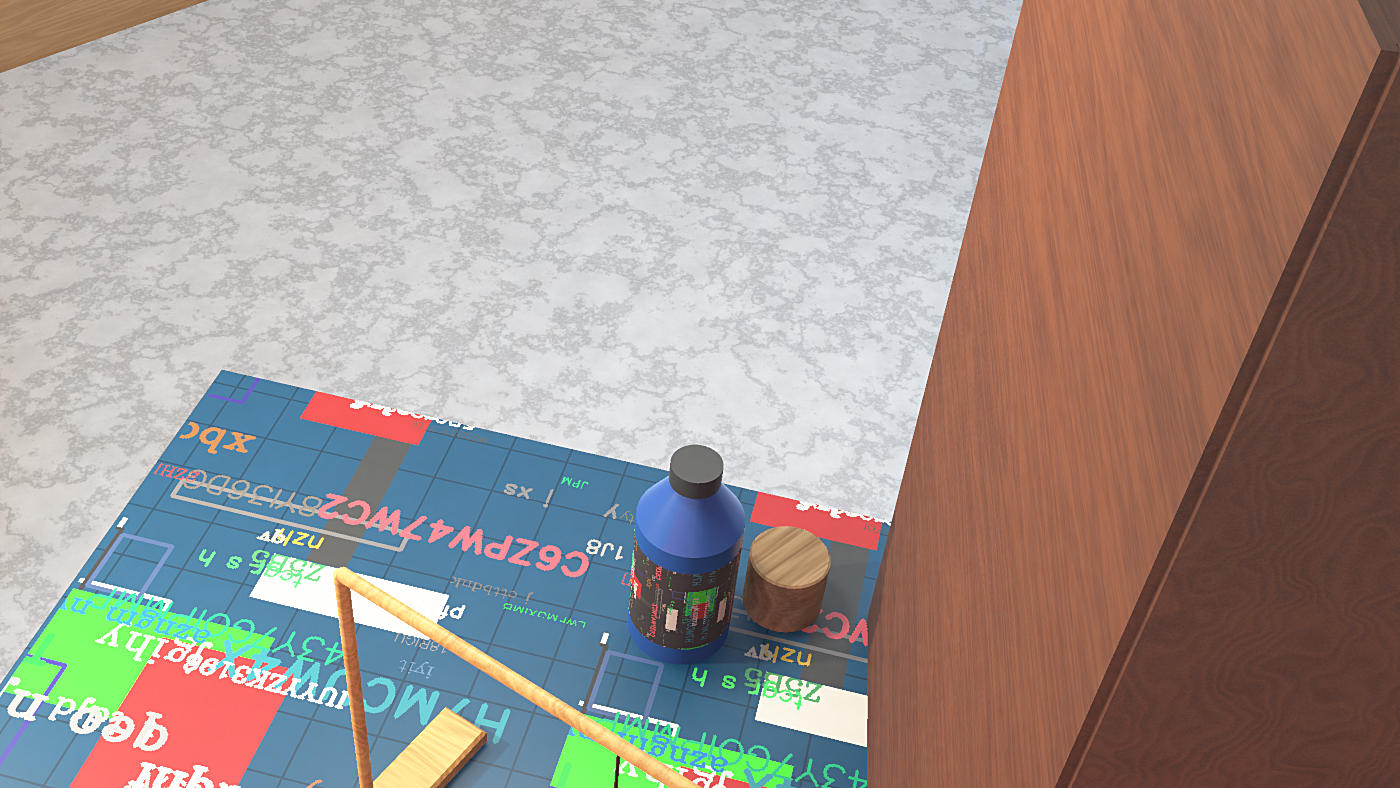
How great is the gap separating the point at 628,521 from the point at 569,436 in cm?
129.1

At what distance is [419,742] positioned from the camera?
85.6 cm

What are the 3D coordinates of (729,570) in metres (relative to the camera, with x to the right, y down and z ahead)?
(0.017, 0.102, 0.881)

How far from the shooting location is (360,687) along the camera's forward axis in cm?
73.5

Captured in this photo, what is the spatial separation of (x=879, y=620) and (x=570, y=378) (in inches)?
59.71

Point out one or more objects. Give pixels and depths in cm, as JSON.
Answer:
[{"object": "cylinder", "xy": [786, 578], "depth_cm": 92.2}]

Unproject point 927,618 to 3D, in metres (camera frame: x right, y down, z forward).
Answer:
(0.109, 0.108, 0.729)

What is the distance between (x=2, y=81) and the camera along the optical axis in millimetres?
2841

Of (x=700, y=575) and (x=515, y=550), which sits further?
(x=515, y=550)

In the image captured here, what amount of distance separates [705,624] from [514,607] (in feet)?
0.41

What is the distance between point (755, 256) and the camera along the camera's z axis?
2645 millimetres

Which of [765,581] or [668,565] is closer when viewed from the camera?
[668,565]

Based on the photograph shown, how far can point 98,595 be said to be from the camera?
3.037 feet

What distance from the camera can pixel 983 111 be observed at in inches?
120.07

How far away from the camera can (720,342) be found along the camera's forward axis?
2.47 metres

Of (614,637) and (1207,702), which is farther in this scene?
(614,637)

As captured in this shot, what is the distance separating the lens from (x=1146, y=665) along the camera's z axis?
409 millimetres

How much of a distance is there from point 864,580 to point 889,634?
0.13m
